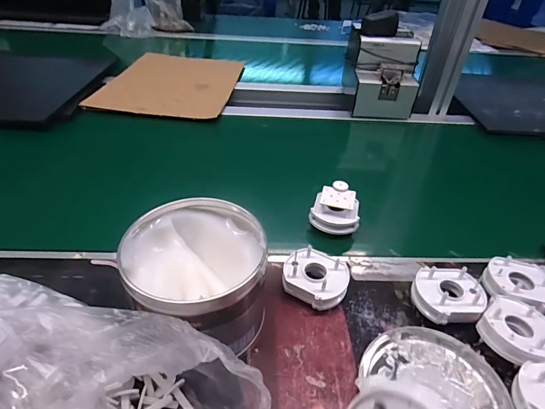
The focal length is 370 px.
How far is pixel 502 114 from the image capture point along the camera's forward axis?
0.808 metres

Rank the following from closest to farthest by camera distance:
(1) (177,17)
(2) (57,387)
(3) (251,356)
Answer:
(2) (57,387), (3) (251,356), (1) (177,17)

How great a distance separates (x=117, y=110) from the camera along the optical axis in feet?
2.448

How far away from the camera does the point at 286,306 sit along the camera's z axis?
40.0cm

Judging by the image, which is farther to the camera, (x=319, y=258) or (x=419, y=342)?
(x=319, y=258)

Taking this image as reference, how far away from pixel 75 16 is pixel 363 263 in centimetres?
139.3

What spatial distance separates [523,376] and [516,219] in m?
0.701

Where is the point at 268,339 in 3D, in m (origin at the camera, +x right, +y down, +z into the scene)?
(-0.003, 0.134, 0.370)

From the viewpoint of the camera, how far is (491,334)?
1.152ft

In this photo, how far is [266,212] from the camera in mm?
822

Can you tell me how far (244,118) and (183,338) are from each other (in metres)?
0.550

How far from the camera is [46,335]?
25.5cm

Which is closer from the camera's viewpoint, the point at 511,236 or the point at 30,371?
the point at 30,371

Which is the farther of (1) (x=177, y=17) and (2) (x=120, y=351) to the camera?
(1) (x=177, y=17)

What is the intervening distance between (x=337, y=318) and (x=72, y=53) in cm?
126.0

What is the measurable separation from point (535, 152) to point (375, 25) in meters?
0.440

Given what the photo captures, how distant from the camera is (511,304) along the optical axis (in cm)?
38.0

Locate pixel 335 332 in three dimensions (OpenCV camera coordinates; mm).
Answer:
(64, 131, 381)

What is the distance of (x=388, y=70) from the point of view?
2.449 feet

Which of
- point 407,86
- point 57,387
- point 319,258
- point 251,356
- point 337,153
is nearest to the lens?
point 57,387

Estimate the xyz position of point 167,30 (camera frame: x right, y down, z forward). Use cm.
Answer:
(-34.4, -56.8, 121.8)

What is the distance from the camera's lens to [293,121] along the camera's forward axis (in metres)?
0.758

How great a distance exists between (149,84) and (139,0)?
1.968 feet
